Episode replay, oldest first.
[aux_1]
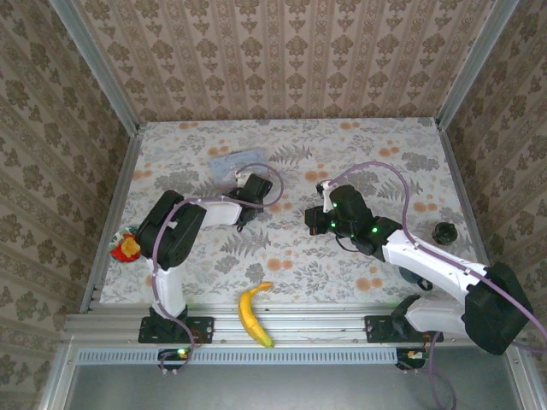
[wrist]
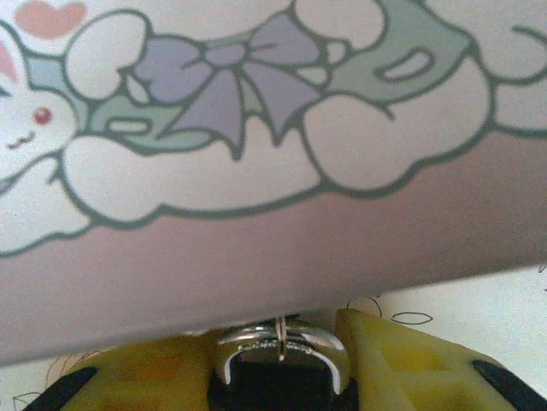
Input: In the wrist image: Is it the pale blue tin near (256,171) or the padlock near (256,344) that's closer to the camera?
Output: the pale blue tin
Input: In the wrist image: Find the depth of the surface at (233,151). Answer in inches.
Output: 1.7 inches
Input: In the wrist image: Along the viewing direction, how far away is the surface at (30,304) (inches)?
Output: 1.6 inches
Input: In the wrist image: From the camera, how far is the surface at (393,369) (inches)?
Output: 2.9 inches
